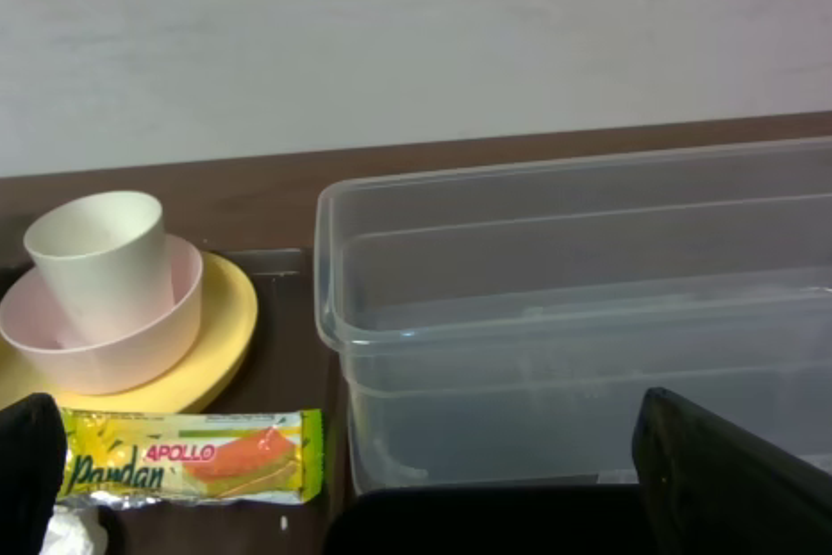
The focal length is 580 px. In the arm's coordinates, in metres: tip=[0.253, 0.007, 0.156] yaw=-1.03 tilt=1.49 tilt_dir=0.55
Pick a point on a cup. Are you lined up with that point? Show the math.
Cup: pixel (115, 250)
Going straight down, the gripper lands: below the image
Error right in the image: about -0.123 m
Error up in the image: about 0.187 m
Image right, in the arm's axes = (cos(yaw), sin(yaw)) = (cos(-1.03), sin(-1.03)) = (0.515, -0.857)
Image up, in the arm's axes = (-sin(yaw), cos(yaw)) = (0.857, 0.515)
Move = error right * image right + error up * image up = -0.123 * (0.515, -0.857) + 0.187 * (0.857, 0.515) = (0.097, 0.202) m
Target = tip + move = (0.253, 0.007) + (0.097, 0.202) = (0.350, 0.209) m
Length of the move = sqrt(0.097^2 + 0.202^2) = 0.224 m
Lined up (within 0.02 m)? 0.224 >= 0.02, so no
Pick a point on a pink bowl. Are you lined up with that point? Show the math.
Pink bowl: pixel (111, 366)
Going straight down, the gripper lands: below the image
Error right in the image: about -0.140 m
Error up in the image: about 0.171 m
Image right, in the arm's axes = (cos(yaw), sin(yaw)) = (cos(-1.03), sin(-1.03)) = (0.515, -0.857)
Image up, in the arm's axes = (-sin(yaw), cos(yaw)) = (0.857, 0.515)
Move = error right * image right + error up * image up = -0.140 * (0.515, -0.857) + 0.171 * (0.857, 0.515) = (0.074, 0.208) m
Target = tip + move = (0.253, 0.007) + (0.074, 0.208) = (0.327, 0.215) m
Length of the move = sqrt(0.074^2 + 0.208^2) = 0.221 m
Lined up (within 0.02 m)? 0.221 >= 0.02, so no
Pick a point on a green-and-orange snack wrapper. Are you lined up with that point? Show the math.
Green-and-orange snack wrapper: pixel (141, 457)
Going straight down, the gripper lands: below the image
Error right in the image: about -0.109 m
Error up in the image: about 0.117 m
Image right, in the arm's axes = (cos(yaw), sin(yaw)) = (cos(-1.03), sin(-1.03)) = (0.515, -0.857)
Image up, in the arm's axes = (-sin(yaw), cos(yaw)) = (0.857, 0.515)
Move = error right * image right + error up * image up = -0.109 * (0.515, -0.857) + 0.117 * (0.857, 0.515) = (0.044, 0.154) m
Target = tip + move = (0.253, 0.007) + (0.044, 0.154) = (0.297, 0.161) m
Length of the move = sqrt(0.044^2 + 0.154^2) = 0.160 m
Lined up (within 0.02 m)? 0.160 >= 0.02, so no
